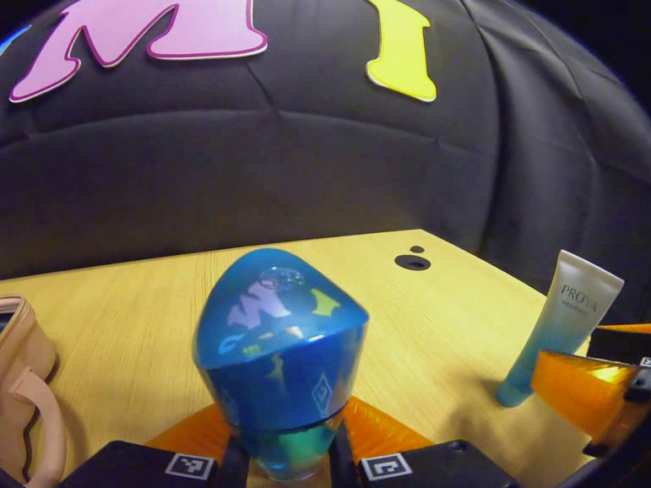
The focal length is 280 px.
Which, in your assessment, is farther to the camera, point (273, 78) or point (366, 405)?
point (273, 78)

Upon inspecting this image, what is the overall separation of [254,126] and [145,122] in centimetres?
13.6

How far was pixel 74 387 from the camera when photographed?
0.393ft

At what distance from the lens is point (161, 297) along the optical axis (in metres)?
0.27

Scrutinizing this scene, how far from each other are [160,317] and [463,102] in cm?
65.4

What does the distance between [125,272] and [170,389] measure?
0.23m

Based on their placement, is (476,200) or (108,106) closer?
(108,106)

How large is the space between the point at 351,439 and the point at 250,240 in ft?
1.08

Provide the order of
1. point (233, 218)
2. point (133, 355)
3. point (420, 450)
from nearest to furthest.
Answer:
1. point (420, 450)
2. point (133, 355)
3. point (233, 218)

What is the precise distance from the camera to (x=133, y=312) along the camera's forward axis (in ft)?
0.76

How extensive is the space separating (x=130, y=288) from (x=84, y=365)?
14.1cm

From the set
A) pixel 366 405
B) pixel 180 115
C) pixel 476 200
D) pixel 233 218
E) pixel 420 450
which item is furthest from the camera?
pixel 476 200

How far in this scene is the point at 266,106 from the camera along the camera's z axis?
0.30 meters

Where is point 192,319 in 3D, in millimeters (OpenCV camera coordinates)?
(-136, 86, 242)

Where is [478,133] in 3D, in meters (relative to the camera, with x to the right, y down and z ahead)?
(0.340, -0.279, 0.478)

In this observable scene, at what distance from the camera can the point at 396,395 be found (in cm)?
17.8

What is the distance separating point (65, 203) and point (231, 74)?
0.28m

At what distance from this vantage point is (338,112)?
0.34 m

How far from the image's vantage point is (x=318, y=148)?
0.35 m

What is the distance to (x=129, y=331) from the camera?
0.20 m

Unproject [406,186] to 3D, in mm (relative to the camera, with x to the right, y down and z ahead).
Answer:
(142, -115, 447)

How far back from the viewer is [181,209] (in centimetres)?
30.8

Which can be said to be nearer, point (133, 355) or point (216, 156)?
point (133, 355)
